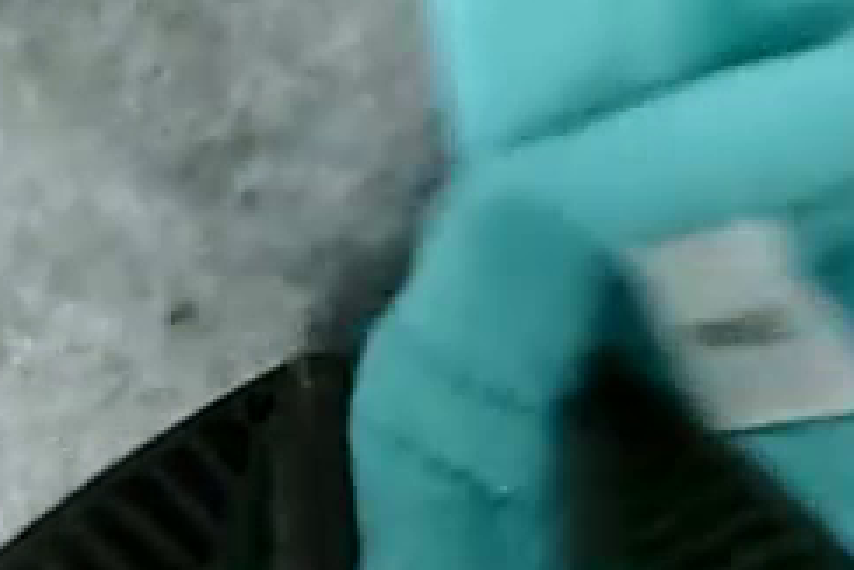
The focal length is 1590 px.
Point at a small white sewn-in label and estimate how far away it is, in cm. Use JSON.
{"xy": [768, 354], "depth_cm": 10.8}
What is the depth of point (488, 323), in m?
0.107
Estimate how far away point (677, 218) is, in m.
0.103
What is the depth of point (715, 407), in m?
0.112
